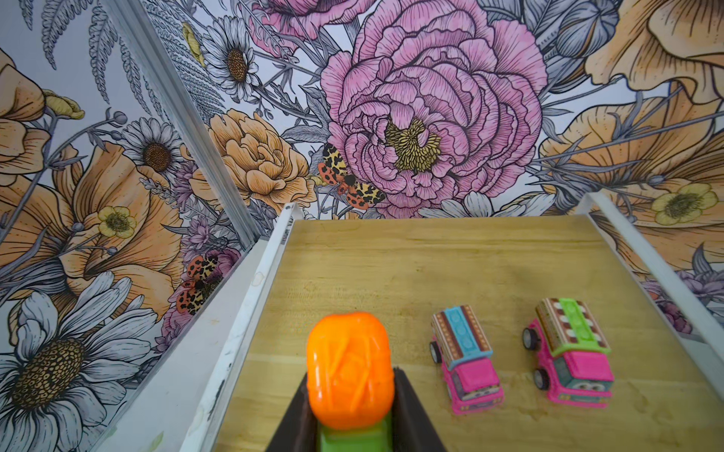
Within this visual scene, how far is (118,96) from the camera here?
0.454m

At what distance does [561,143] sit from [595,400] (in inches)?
13.25

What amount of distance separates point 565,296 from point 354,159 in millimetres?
391

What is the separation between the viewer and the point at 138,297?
1.768 ft

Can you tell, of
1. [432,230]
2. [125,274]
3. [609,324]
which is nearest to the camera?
[609,324]

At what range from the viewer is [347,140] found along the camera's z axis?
0.474m

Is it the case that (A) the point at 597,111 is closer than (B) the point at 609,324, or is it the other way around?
(B) the point at 609,324

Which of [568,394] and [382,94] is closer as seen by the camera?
[568,394]

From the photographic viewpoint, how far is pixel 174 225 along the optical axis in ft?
1.919

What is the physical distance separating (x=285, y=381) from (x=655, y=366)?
23.5 cm

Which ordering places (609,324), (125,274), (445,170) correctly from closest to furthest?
(609,324) < (445,170) < (125,274)

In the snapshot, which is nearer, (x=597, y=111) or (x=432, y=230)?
(x=432, y=230)

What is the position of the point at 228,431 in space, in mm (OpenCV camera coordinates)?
(-80, 113, 160)

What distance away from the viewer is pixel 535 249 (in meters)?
0.221

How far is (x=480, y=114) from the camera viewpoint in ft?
1.204

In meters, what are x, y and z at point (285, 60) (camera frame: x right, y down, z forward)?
(-0.116, -0.276, 0.419)

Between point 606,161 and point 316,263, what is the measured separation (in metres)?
0.414

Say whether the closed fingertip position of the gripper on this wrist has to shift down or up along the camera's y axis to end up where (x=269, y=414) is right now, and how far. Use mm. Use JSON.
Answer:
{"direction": "down", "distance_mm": 55}

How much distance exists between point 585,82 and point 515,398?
0.355m

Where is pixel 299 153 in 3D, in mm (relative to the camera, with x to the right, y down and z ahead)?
(-119, -169, 537)

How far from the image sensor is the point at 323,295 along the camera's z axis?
0.216 m

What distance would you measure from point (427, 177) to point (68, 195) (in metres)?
0.603

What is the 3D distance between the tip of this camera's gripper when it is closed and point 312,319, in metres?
0.114

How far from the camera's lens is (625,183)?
14.06 inches

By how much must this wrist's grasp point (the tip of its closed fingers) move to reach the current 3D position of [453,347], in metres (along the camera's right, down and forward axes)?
(0.057, 0.008, 0.051)

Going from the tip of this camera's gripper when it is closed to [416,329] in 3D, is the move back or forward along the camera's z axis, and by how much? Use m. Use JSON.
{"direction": "forward", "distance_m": 0.094}

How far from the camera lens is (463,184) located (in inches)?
17.59
